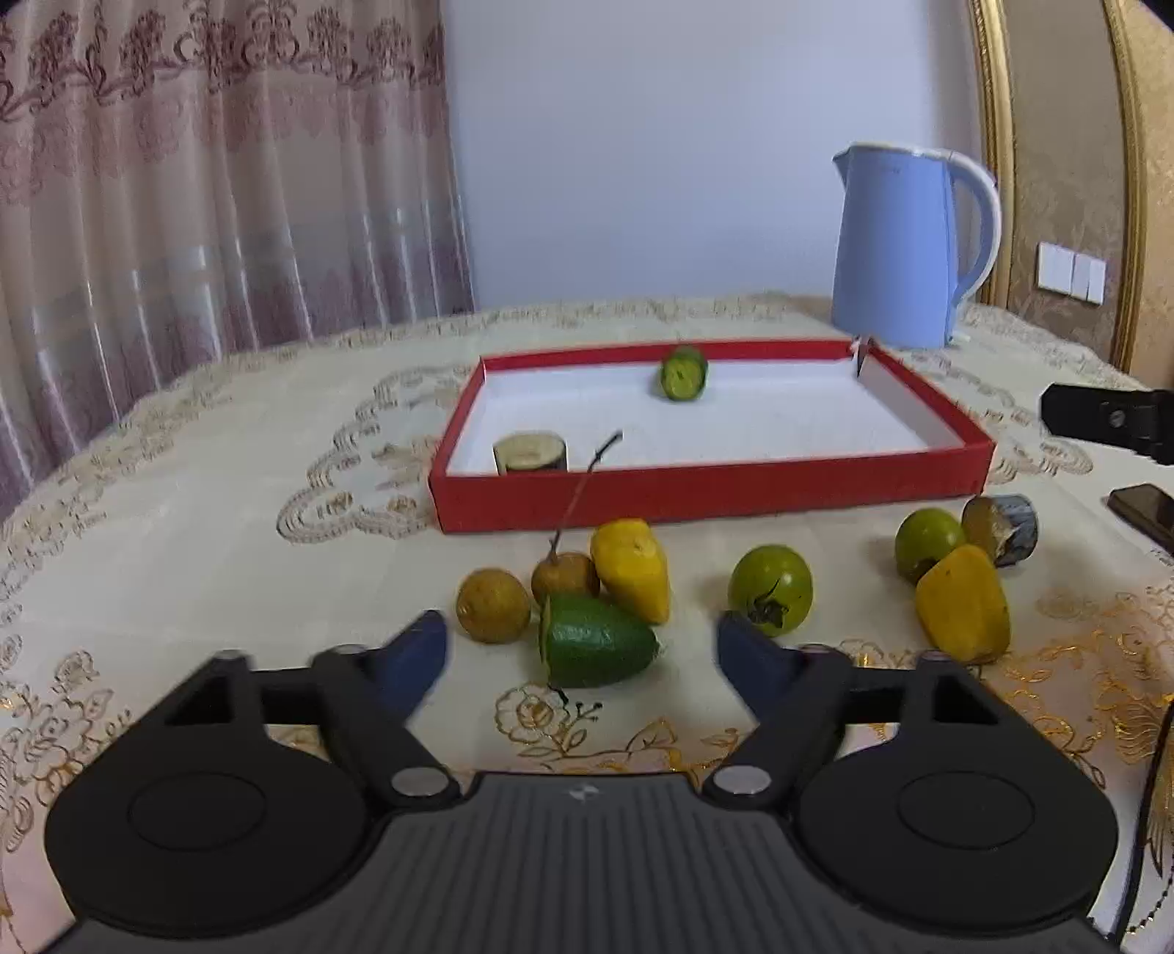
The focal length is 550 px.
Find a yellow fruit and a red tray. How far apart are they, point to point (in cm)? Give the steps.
Yellow fruit: at (625, 551), depth ≈ 19.6 cm
Red tray: at (878, 465), depth ≈ 25.0 cm
Offset in the image plane ≈ 13.9 cm
Depth offset = 25.0 − 19.6 = 5.4 cm
Distance = √(offset in the image plane² + depth offset²) = √(13.9² + 5.4²) = 14.9 cm
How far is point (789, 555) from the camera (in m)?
0.19
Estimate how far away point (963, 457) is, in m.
0.25
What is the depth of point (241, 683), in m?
0.08
